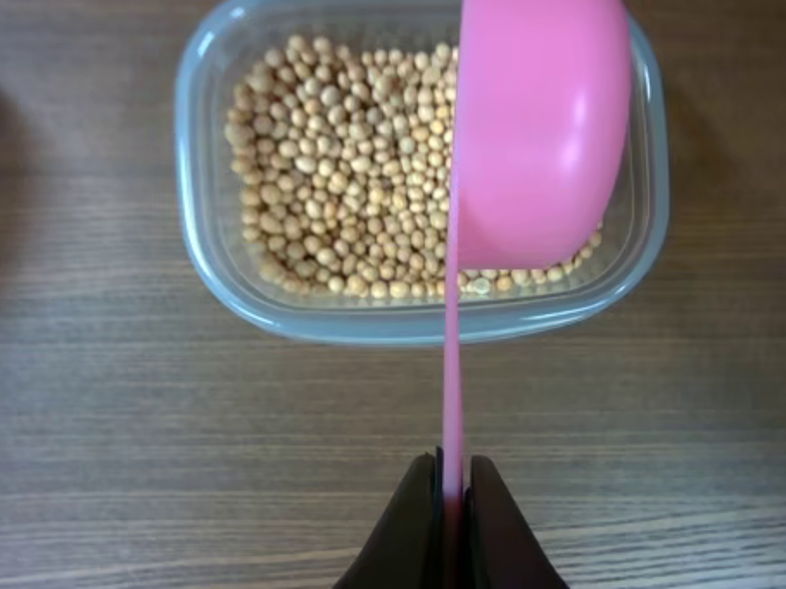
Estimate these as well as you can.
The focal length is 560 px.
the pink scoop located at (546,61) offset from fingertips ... right by 1.7 cm, up by 6.5 cm, forward by 3.7 cm
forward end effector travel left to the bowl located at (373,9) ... 13.3 cm
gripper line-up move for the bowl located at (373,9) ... left by 2.7 cm, up by 7.5 cm
